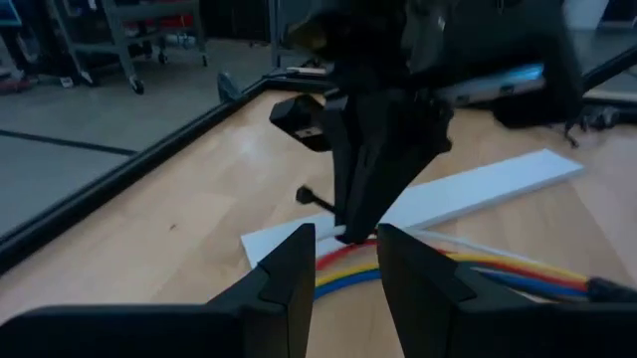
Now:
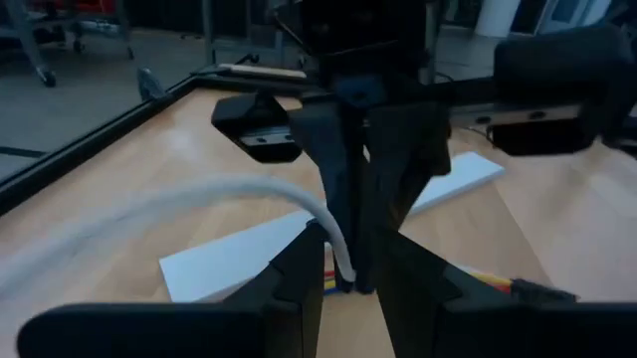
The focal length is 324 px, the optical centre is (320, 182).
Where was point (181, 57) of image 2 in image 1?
[249, 63]
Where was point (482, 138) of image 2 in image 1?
[559, 137]
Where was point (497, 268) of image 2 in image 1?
[574, 265]
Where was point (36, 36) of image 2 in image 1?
[129, 51]
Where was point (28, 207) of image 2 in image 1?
[136, 188]
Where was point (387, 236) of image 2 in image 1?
on the gripper
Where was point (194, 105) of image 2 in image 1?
[265, 105]
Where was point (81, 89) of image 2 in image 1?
[163, 95]
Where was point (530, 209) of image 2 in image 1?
[615, 210]
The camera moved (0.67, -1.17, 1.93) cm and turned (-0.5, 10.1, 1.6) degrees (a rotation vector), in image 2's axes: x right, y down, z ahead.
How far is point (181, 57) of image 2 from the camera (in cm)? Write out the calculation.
In image 1: (249, 63)
Lens distortion: small
With the camera's turn undone = (249, 63) rotated by (0.5, -10.1, -1.6) degrees = (182, 56)
Disparity in x = 182 - 181 = 1 px, too small to triangulate
Depth ≈ 327.2 cm
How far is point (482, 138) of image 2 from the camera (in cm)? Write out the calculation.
In image 1: (559, 137)
Lens distortion: small
With the camera's turn undone = (559, 137) rotated by (0.5, -10.1, -1.6) degrees = (479, 134)
Disparity in y = 134 - 138 = -4 px, too small to triangulate
Depth ≈ 49.0 cm
